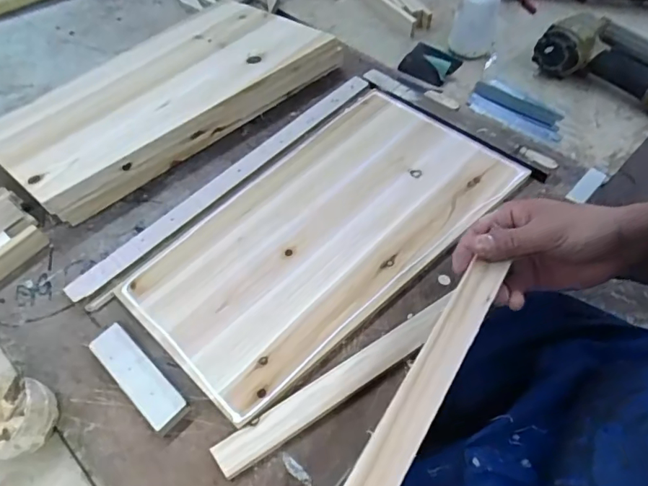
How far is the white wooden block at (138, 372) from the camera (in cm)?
43.8
